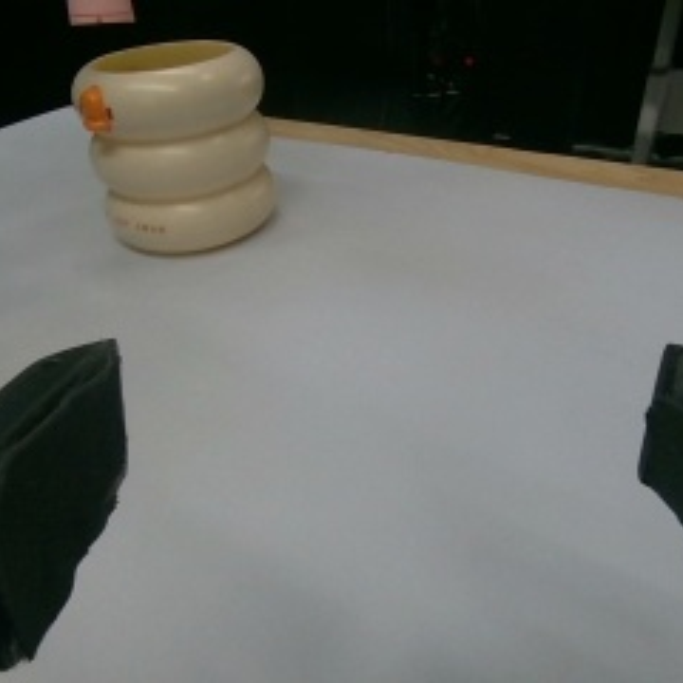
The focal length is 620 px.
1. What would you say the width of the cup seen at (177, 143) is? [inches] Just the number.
3.8
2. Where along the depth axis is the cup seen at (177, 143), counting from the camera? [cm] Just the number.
31.8
